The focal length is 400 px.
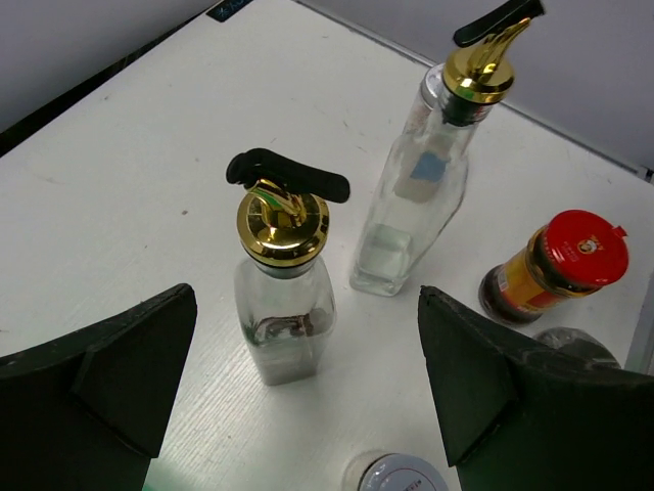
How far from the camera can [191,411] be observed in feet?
1.183

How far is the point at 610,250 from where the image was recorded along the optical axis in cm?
31.1

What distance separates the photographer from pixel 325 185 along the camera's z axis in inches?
4.96

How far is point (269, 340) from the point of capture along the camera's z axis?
221 mm

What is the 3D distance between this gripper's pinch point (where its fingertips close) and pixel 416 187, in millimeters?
143

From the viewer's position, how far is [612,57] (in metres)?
0.506

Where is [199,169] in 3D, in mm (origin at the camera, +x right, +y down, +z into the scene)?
(-141, -95, 474)

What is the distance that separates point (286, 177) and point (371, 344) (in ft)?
1.011

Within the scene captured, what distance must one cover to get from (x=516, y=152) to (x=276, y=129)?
0.315 m

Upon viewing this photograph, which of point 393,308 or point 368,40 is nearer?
point 393,308

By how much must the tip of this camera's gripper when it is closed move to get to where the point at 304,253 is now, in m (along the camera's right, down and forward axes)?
(0.000, -0.015, -0.003)

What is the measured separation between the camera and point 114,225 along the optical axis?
1.424 ft

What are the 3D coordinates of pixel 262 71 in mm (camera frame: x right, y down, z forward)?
(-79, -247, 553)

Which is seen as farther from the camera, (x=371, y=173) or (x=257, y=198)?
(x=371, y=173)

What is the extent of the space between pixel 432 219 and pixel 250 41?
0.448 m

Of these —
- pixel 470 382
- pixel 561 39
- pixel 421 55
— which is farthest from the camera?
pixel 421 55

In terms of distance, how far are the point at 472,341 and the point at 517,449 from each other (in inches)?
1.04

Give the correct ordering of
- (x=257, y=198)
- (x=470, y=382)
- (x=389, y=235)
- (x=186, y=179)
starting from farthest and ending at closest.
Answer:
(x=186, y=179) → (x=389, y=235) → (x=257, y=198) → (x=470, y=382)

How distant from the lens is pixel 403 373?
1.279 ft

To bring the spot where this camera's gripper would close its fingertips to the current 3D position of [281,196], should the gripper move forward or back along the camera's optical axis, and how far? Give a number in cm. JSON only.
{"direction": "back", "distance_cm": 2.0}

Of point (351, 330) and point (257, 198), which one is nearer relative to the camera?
point (257, 198)

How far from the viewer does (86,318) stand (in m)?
0.389

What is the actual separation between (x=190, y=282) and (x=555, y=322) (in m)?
0.388

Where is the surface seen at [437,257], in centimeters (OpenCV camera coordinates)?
(13.3, 0.9, 44.8)

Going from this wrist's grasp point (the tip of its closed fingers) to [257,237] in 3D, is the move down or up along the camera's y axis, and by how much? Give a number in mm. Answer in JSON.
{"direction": "up", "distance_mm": 21}

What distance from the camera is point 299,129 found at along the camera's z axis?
20.20 inches

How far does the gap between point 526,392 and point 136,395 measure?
0.091 m
